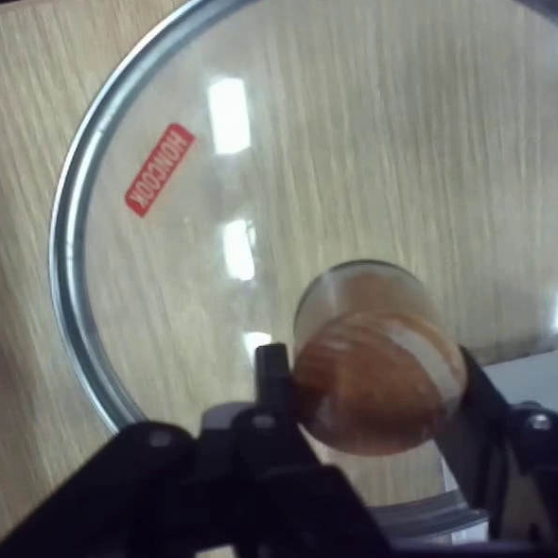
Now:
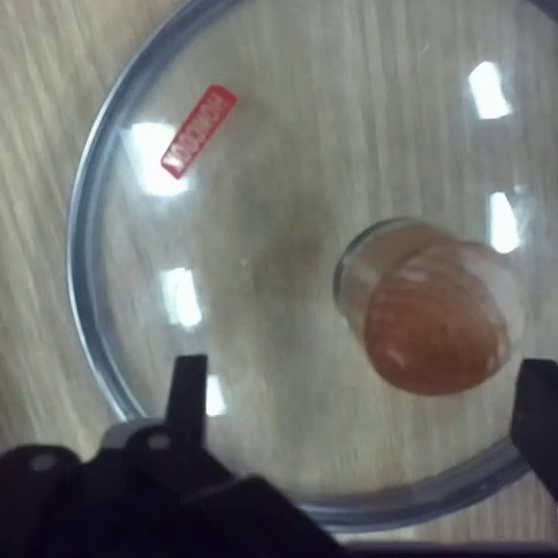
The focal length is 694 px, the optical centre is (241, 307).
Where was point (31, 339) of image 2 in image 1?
[33, 275]
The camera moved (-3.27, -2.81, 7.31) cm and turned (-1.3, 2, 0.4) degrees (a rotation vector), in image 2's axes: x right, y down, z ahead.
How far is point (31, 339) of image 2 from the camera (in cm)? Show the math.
Same point in image 1: (33, 275)
Lens distortion: small
With the camera's turn undone = (33, 275) rotated by (1.3, -2, -0.4) degrees = (6, 260)
Disparity in y = 260 - 339 = -79 px
Pixels from centre = 260 - 307 = -47 px
Depth = (focal length * move down - pixels from centre * move ahead) / disparity = (694 * (-2.81) - (-47) * 7.31) / (-79) = (-1950.14 - (-343.57)) / (-79) = -1606.57 / (-79) = 20.3 cm
